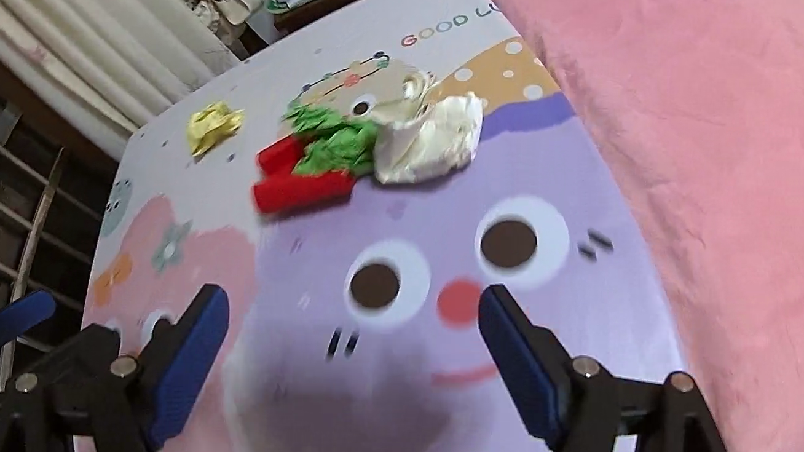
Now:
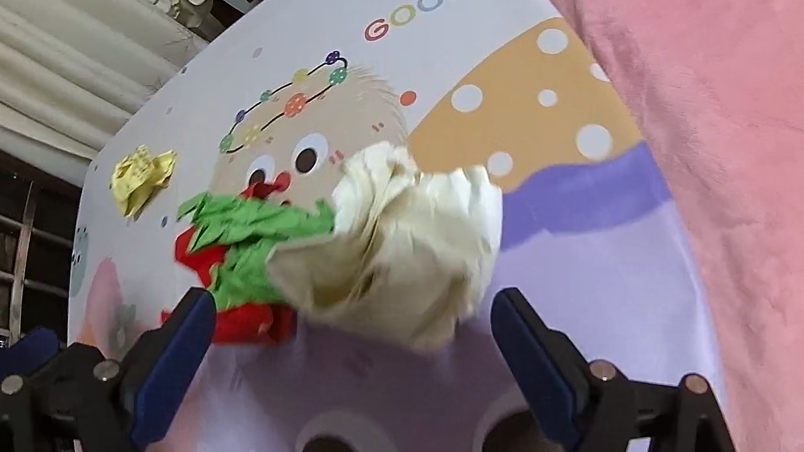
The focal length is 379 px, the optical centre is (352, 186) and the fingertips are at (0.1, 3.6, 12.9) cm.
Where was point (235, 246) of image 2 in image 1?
[325, 133]
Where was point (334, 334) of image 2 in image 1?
[379, 195]
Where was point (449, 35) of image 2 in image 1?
[454, 44]
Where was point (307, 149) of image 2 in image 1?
[361, 102]
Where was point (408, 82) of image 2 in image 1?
[428, 67]
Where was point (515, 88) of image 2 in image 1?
[491, 70]
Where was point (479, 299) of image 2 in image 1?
[472, 160]
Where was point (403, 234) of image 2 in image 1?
[430, 126]
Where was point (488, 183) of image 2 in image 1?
[475, 98]
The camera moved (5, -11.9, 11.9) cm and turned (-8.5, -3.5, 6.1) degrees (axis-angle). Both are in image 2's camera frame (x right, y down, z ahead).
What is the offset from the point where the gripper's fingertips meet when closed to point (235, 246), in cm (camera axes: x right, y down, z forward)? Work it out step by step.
In image 1: (325, 133)
Lens distortion: small
Without the rotation = (325, 133) rotated by (8.5, 3.5, -6.1) degrees = (339, 76)
Shift in y = 76 − 246 = -170 px
Pixels from centre = 76 − 186 = -110 px
Depth = (focal length × move down − pixels from centre × move ahead) / shift = (379 × (-11.9) − (-110) × 11.9) / (-170) = (-4510.1 − (-1309)) / (-170) = -3201.1 / (-170) = 18.8 cm
Right of the camera ≈ -6.1 cm
Down from the camera ≈ 3.1 cm
Offset = (right, down, depth) − fingertips = (-6.1, 3.1, 18.8) − (0.1, 3.6, 12.9) = (-6.2, -0.5, 5.9) cm
Is that point where the fingertips would close? no
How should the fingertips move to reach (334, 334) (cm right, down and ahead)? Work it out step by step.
In image 1: (379, 195)
Lens distortion: small
Without the rotation = (379, 195) rotated by (8.5, 3.5, -6.1) degrees = (401, 134)
Shift in y = 134 − 334 = -200 px
Pixels from centre = 134 − 186 = -52 px
Depth = (focal length × move down − pixels from centre × move ahead) / shift = (379 × (-11.9) − (-52) × 11.9) / (-200) = (-4510.1 − (-618.8)) / (-200) = -3891.3 / (-200) = 19.5 cm
Right of the camera ≈ -1.0 cm
Down from the camera ≈ 8.0 cm
Offset = (right, down, depth) − fingertips = (-1.0, 8.0, 19.5) − (0.1, 3.6, 12.9) = (-1.1, 4.4, 6.6) cm
Is that point where the fingertips would close? no
